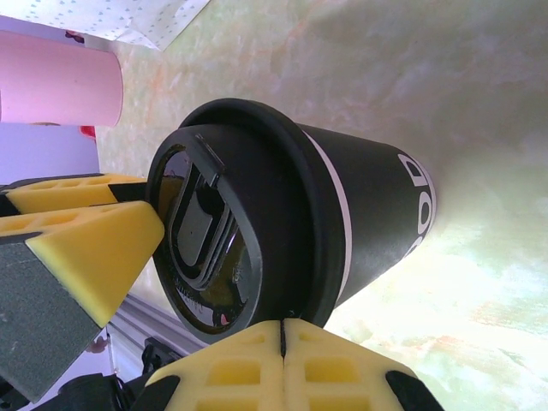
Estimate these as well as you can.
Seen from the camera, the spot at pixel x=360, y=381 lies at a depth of 0.06 m.
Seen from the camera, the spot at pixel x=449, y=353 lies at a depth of 0.17 m.
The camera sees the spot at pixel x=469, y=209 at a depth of 0.16 m.
